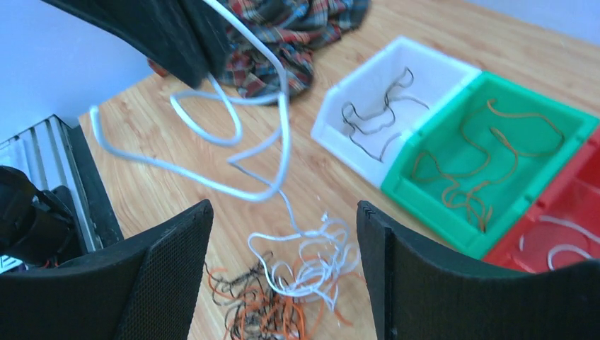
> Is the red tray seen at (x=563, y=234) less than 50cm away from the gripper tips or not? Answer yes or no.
yes
